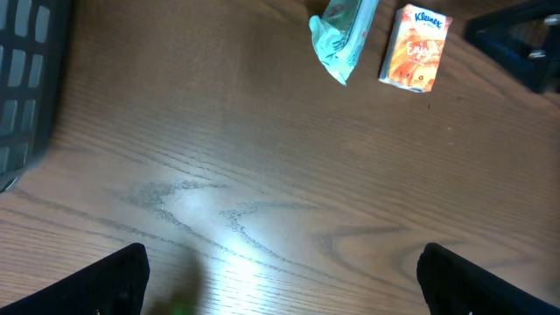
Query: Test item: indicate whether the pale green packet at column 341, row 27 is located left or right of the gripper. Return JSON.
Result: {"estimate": "right"}
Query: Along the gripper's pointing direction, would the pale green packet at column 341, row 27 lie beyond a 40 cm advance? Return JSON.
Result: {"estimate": false}
